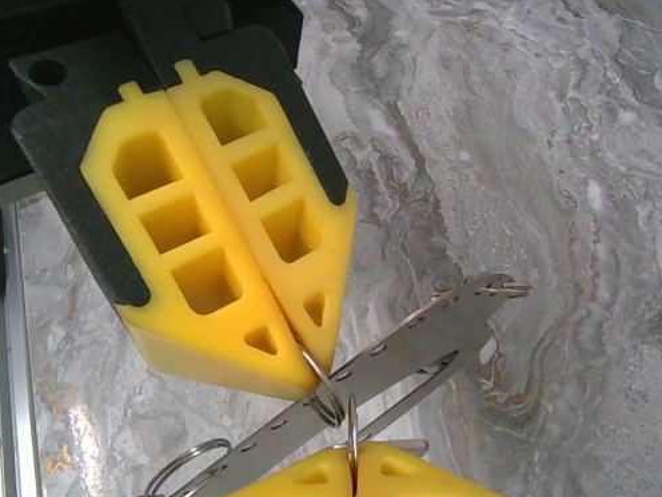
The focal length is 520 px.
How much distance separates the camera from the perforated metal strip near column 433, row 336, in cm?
12.0
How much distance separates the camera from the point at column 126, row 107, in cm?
9.3
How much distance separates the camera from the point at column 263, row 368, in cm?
9.6
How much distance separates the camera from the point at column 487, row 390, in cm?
33.8
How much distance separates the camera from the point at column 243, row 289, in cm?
9.6
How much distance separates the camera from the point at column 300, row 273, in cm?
10.1
